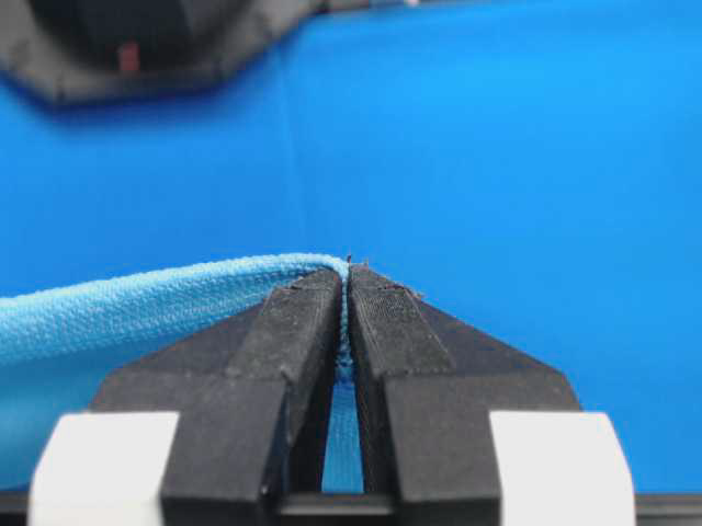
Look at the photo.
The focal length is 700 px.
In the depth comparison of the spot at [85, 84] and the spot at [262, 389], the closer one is the spot at [262, 389].
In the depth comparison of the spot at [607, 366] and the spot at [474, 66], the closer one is the spot at [607, 366].
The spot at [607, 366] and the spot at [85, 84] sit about 28.9 cm from each other.
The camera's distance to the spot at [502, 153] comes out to 33.9 cm.
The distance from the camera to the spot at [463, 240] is 31.1 cm.
